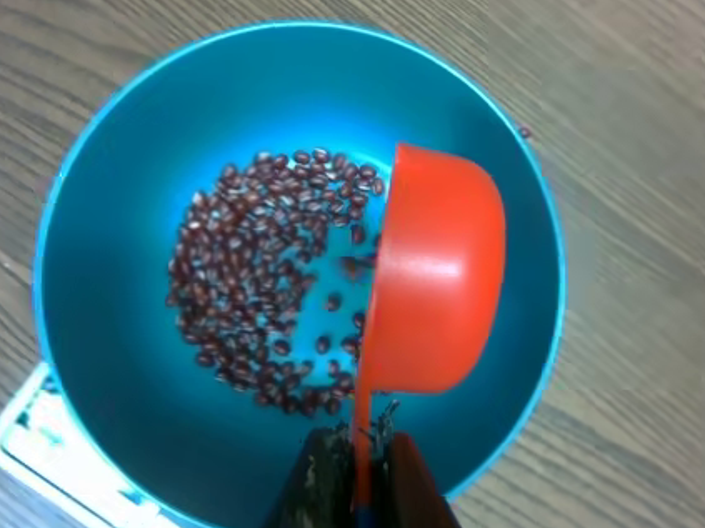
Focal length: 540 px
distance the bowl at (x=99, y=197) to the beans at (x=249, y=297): 7.1 cm
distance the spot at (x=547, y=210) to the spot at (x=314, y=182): 10.1 cm
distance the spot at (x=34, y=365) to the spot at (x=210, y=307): 10.3 cm
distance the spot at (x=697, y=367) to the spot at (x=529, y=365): 16.9 cm
